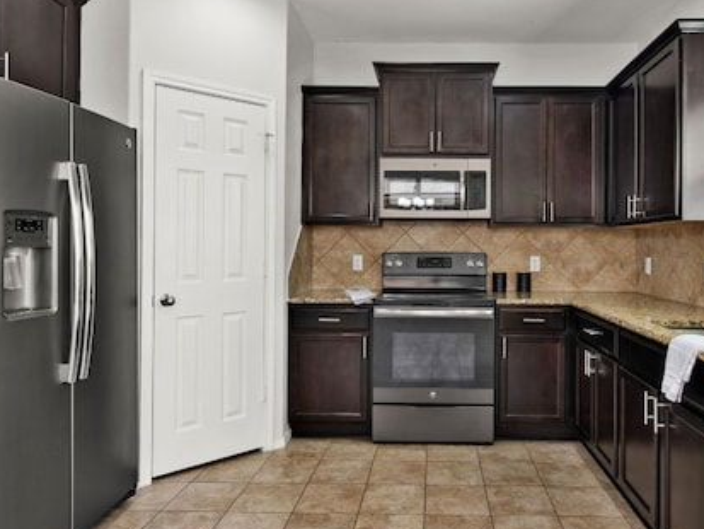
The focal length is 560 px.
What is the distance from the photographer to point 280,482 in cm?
308

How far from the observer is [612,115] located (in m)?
3.60

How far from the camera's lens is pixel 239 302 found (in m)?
3.36

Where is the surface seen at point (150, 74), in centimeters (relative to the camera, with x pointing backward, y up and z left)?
(-305, 97, 101)

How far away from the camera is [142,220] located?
10.0 feet

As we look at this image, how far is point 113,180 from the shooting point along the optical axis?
2730 millimetres

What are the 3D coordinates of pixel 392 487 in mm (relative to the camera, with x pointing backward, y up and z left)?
(-2954, -1163, -222)

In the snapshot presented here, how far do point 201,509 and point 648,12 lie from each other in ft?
12.8

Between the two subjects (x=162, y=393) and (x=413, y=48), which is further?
(x=413, y=48)

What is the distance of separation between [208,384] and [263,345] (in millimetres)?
380

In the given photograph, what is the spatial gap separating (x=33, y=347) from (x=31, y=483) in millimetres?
493

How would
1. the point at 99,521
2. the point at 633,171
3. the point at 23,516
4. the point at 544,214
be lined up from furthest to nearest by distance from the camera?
the point at 544,214 → the point at 633,171 → the point at 99,521 → the point at 23,516

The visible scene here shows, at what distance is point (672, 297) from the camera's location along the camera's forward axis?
130 inches

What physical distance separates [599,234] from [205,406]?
296 cm

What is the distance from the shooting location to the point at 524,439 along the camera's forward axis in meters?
3.54

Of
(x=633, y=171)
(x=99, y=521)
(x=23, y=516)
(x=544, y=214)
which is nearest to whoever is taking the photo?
(x=23, y=516)

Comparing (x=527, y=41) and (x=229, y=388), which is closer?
(x=229, y=388)

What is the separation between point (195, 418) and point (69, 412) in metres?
0.89

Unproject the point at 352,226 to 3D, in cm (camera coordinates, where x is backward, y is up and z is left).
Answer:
(-422, 28, -1)

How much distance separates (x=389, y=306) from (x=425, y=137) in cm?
120

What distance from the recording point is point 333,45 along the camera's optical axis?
14.2 feet

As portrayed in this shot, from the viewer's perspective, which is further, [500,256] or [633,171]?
[500,256]

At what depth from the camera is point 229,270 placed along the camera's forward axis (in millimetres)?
3321
